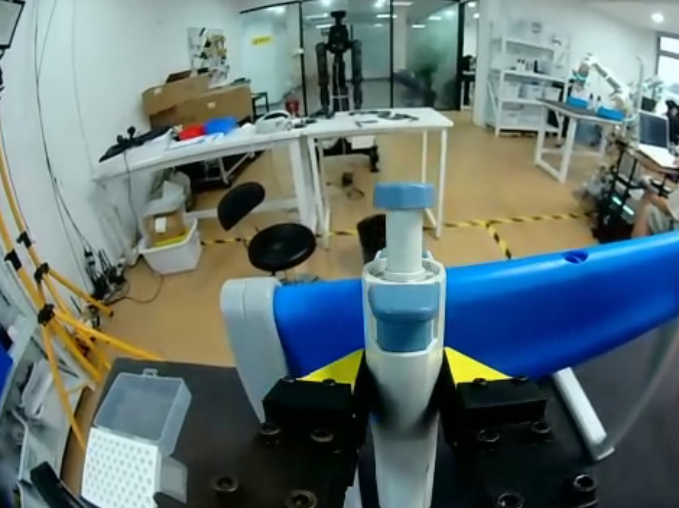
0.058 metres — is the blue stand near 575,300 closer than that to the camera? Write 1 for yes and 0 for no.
0

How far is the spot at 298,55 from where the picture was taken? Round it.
The depth is 4.6 metres.

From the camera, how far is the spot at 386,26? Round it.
I'd say 4.3 metres.

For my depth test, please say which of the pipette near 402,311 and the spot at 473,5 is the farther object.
The spot at 473,5, by depth.

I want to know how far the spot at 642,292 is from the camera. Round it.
Close to 0.1 metres.

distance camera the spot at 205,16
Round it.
I'd estimate 3.1 metres.

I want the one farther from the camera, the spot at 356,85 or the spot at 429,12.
The spot at 429,12 is further.

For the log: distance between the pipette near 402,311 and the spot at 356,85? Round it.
About 3.0 metres, straight-line.

